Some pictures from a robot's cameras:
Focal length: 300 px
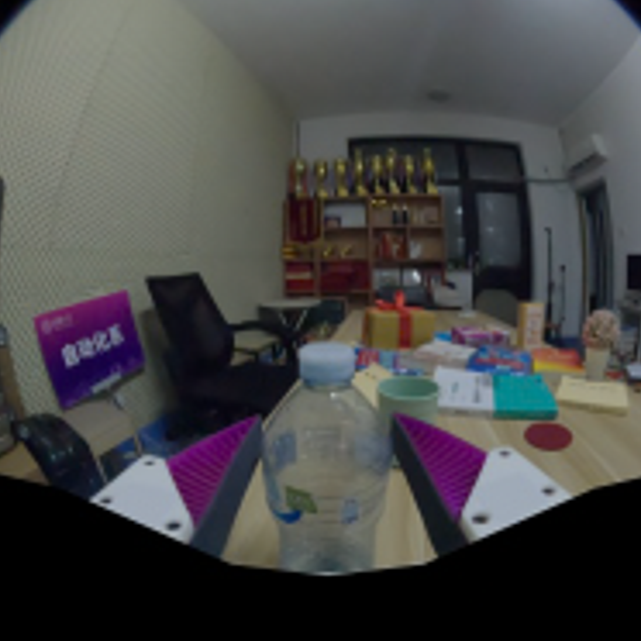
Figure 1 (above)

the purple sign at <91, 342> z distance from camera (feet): 3.6
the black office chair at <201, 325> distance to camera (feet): 5.1
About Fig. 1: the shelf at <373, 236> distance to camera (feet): 10.5
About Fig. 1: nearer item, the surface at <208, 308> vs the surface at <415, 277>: surface at <208, 308>
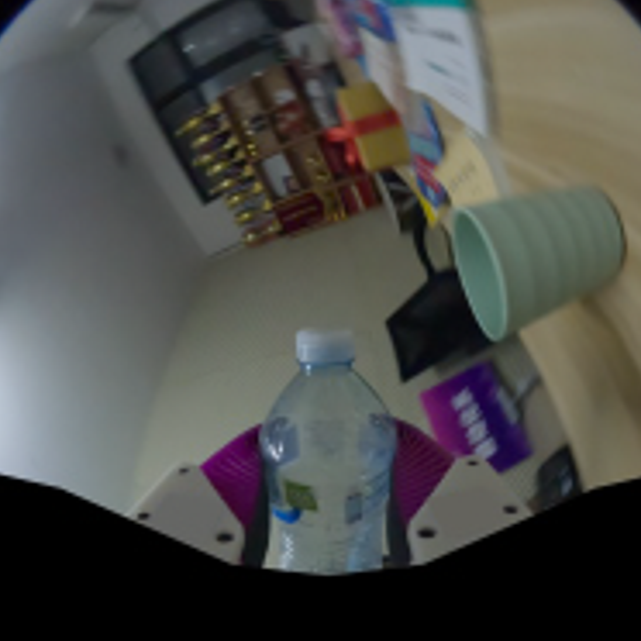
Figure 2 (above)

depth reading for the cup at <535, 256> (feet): 0.4
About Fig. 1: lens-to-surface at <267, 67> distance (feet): 6.9
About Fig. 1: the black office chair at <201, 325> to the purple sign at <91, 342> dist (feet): 2.1
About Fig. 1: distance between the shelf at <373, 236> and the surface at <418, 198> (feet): 2.2
